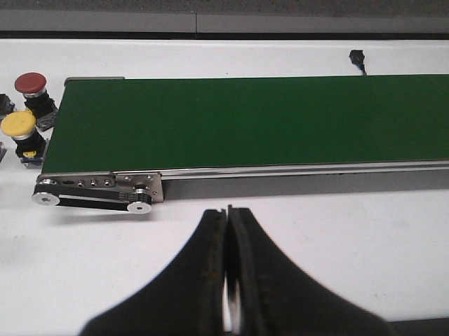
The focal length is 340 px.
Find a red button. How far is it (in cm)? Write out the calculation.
Pixel: (31, 87)
Opposite edges: (15, 83), (45, 83)
Size in the image = 45 - 15 = 30 px
True size: about 3.8 cm
Depth = focal length * true size / size in the image = 340 * 3.8 / 30 = 43.1 cm
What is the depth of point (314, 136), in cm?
42.5
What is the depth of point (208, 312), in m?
0.062
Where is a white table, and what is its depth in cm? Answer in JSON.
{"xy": [351, 239], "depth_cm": 42.3}
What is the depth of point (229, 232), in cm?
10.9
